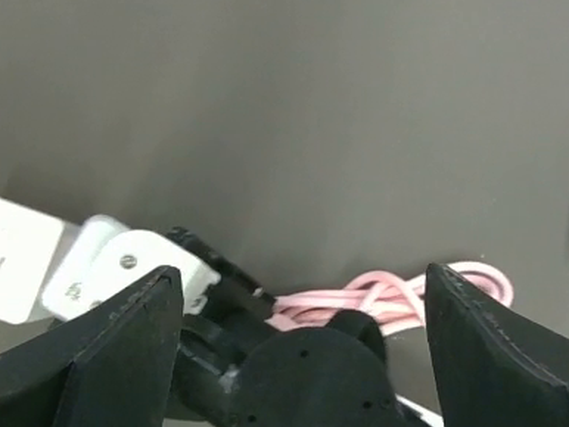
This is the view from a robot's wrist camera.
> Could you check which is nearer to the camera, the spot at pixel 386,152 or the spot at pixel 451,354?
spot at pixel 451,354
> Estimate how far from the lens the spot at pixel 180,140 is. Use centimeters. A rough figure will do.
42
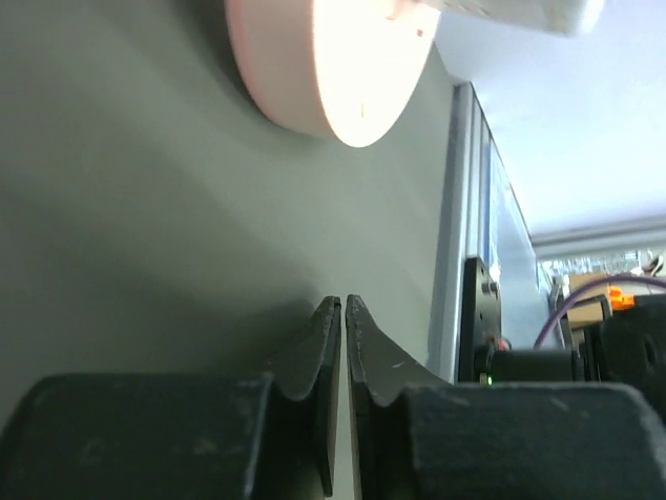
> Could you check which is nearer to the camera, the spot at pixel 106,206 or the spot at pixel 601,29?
spot at pixel 106,206
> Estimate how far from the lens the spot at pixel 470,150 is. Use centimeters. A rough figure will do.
40
